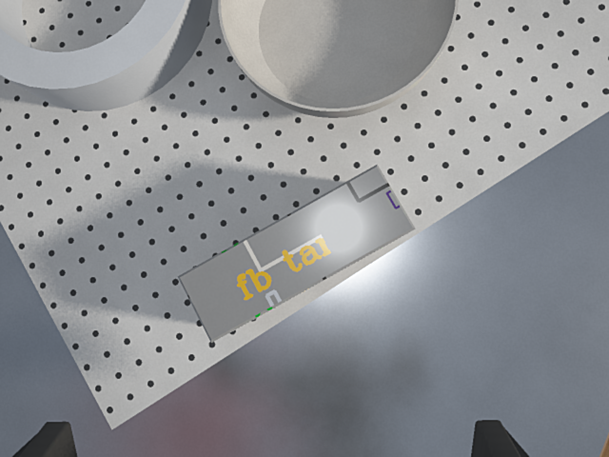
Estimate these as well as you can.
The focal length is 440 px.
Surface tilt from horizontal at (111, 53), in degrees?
0

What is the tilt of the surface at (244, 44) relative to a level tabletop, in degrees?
51

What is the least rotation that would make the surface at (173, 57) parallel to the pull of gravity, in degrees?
0

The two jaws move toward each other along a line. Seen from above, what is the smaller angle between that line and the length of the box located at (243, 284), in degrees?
29

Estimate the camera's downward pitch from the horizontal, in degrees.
83

